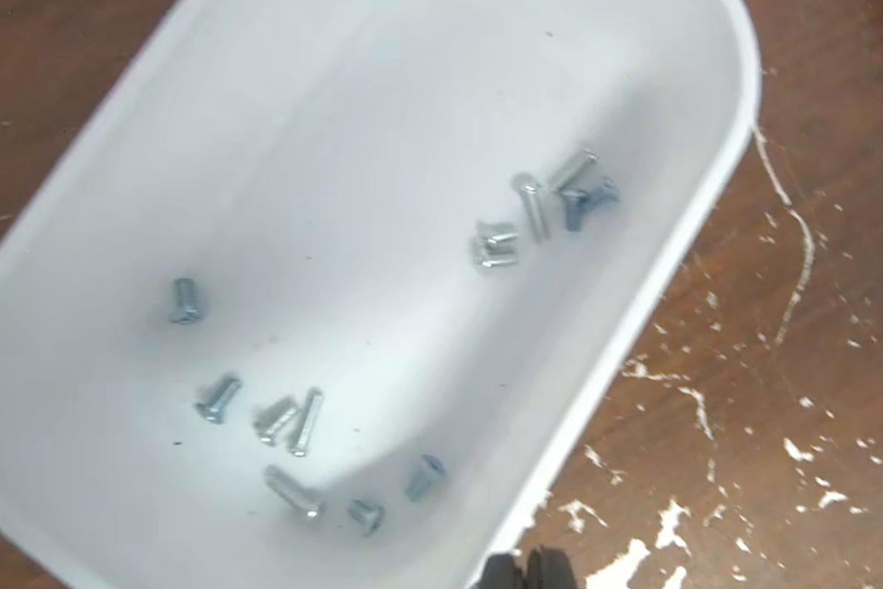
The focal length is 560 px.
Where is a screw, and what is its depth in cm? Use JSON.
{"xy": [302, 496], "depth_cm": 21.0}
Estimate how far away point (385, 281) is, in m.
0.223
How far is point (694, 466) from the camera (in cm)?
22.6
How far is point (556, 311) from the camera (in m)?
0.223
